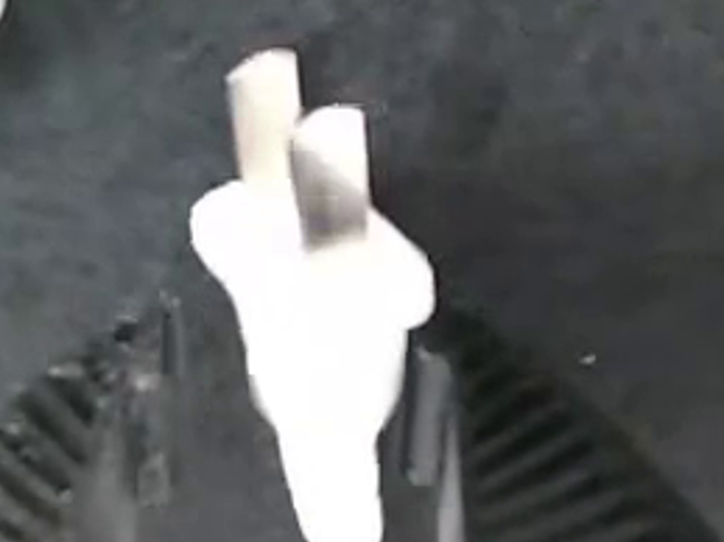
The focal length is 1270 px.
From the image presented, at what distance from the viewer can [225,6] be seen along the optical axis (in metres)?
0.112

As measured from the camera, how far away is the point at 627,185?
0.400 ft

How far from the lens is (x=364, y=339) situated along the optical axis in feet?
0.390

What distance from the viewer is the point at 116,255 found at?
0.416ft

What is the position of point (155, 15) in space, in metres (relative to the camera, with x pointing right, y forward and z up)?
(-0.019, 0.112, 0.023)

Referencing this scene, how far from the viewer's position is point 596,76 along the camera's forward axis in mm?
116

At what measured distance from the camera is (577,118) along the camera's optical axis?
11.8 cm

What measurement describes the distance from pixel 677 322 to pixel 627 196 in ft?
0.052

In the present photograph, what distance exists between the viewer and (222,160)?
12.0 centimetres

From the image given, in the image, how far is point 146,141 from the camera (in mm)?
119

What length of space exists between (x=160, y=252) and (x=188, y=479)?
3.0 centimetres

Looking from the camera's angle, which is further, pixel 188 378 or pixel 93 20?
pixel 188 378

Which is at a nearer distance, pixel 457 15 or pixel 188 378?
pixel 457 15

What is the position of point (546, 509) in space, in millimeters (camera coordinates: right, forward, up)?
(14, 102, -18)

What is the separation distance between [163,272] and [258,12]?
3.0 centimetres
